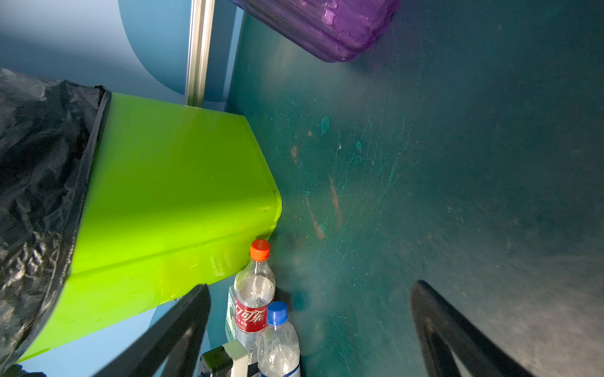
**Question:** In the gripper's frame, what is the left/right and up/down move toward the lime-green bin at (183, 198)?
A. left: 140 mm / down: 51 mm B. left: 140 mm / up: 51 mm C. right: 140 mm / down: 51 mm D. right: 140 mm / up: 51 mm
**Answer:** A

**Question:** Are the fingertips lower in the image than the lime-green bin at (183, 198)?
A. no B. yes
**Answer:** B

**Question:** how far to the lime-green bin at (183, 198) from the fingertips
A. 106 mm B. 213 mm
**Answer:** B

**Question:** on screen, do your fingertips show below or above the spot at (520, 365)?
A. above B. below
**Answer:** A

